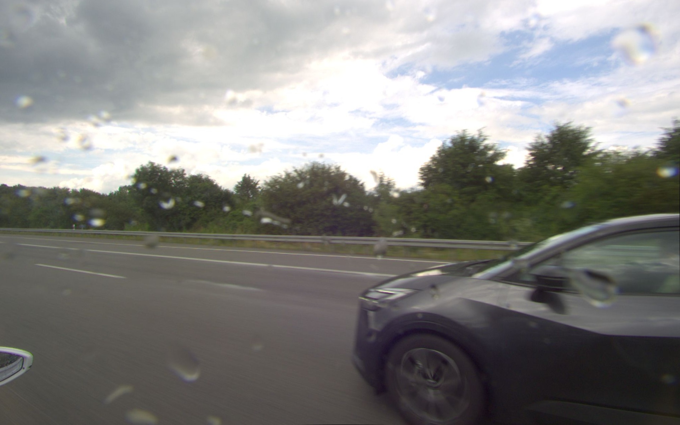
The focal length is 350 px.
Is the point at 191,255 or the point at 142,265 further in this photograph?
the point at 191,255

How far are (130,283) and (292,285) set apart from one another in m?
3.96

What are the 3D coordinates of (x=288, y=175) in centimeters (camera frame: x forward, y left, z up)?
(3568, 537, 428)

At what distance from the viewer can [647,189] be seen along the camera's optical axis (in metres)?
19.8

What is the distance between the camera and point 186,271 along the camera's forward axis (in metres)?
10.7

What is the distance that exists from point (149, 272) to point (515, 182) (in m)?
27.6

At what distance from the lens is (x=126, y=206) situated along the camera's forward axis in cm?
6217

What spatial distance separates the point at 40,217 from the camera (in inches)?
2733

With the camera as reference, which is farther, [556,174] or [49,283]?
[556,174]

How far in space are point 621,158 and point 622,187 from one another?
349 cm

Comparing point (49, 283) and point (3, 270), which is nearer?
point (49, 283)

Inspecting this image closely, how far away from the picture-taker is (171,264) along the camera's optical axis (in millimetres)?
12047

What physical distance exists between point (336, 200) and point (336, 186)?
6.88 ft

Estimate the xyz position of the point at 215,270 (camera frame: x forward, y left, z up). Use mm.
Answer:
(10600, 3801, -1510)

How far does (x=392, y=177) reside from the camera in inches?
1247

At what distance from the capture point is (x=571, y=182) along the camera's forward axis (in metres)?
28.7

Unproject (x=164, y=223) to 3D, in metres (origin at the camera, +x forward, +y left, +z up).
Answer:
(45.45, 23.01, -0.52)

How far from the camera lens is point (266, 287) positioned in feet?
26.2

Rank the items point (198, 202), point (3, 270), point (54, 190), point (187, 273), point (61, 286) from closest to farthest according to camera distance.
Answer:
point (61, 286) → point (187, 273) → point (3, 270) → point (198, 202) → point (54, 190)

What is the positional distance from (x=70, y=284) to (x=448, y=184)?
83.0ft

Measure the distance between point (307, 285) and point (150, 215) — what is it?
44634 millimetres

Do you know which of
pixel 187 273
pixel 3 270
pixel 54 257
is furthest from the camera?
pixel 54 257

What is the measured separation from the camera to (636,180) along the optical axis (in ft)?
68.0
